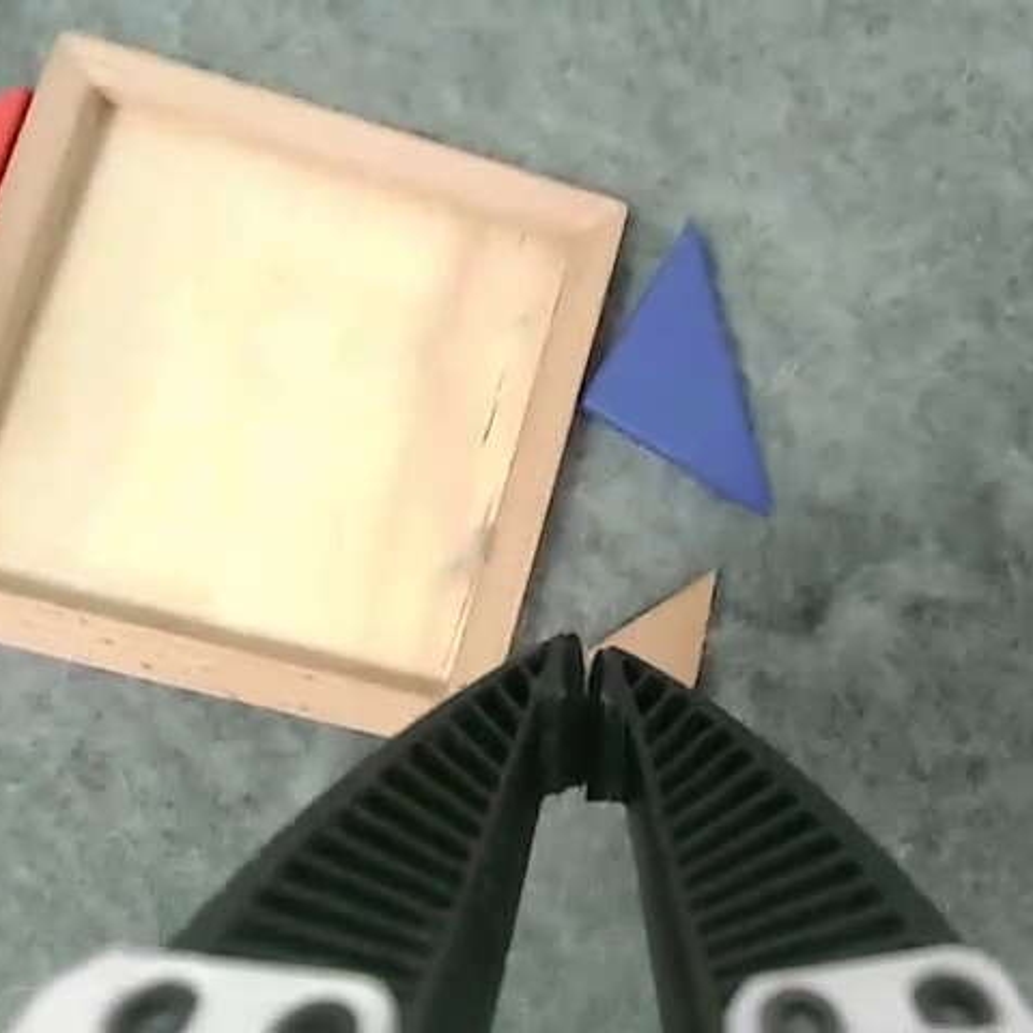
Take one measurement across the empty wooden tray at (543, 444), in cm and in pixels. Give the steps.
Actual size: about 12.2 cm
Opposite edges: (176, 685), (331, 111)
Apparent size = sqrt((331 - 176)^2 + (685 - 111)^2) = 595 px
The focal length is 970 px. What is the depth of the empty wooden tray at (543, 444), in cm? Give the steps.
Depth = focal length * actual size / apparent size = 970 * 12.2 / 595 = 19.9 cm
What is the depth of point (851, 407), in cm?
22.3
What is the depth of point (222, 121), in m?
0.203
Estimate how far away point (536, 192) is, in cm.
21.0
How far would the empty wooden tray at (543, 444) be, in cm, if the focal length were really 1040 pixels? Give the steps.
Depth = focal length * actual size / apparent size = 1040 * 12.2 / 595 = 21.3 cm
